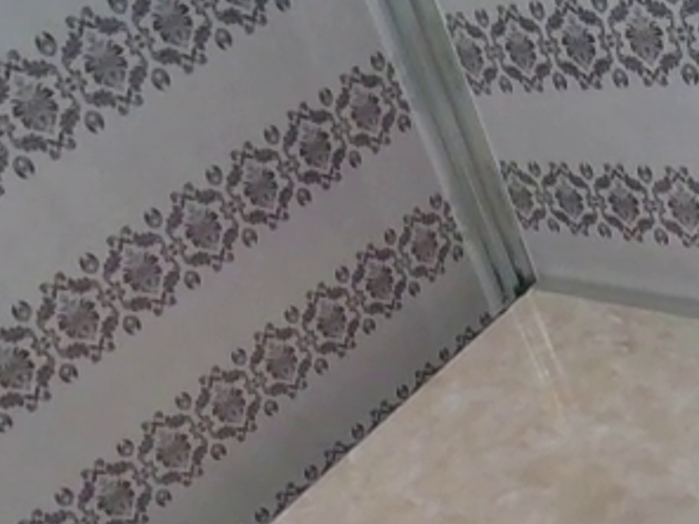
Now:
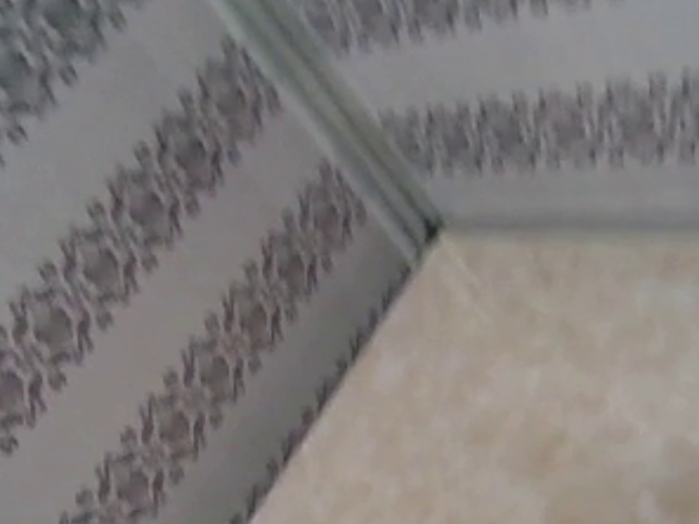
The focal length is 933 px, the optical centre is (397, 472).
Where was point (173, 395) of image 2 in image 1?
[236, 373]
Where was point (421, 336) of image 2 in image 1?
[493, 374]
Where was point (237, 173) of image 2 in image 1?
[353, 177]
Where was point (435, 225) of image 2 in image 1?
[527, 280]
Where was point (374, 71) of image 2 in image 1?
[507, 115]
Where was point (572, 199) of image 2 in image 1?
[671, 278]
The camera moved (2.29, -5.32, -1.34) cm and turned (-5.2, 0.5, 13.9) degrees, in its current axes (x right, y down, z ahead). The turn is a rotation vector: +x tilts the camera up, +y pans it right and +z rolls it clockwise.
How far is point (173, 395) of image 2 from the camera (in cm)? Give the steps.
Match in image 1: (236, 373)
Lens distortion: small
With the camera's turn undone = (236, 373) rotated by (5.2, -0.5, -13.9) degrees = (196, 330)
Parallax in y = 330 - 395 = -65 px
Pixels from centre = 330 - 472 = -142 px
Depth = (focal length · move down - pixels from centre · move ahead) / parallax = (933 · (-5.32) - (-142) · (-1.34)) / (-65) = (-4963.56 - 190.28) / (-65) = -5153.84 / (-65) = 79.3 cm
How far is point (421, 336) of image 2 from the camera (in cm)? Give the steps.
Match in image 1: (493, 374)
Lens distortion: small
With the camera's turn undone = (493, 374) rotated by (5.2, -0.5, -13.9) degrees = (449, 269)
Parallax in y = 269 - 336 = -67 px
Pixels from centre = 269 - 472 = -203 px
Depth = (focal length · move down - pixels from centre · move ahead) / parallax = (933 · (-5.32) - (-203) · (-1.34)) / (-67) = (-4963.56 - 272.02) / (-67) = -5235.58 / (-67) = 78.1 cm
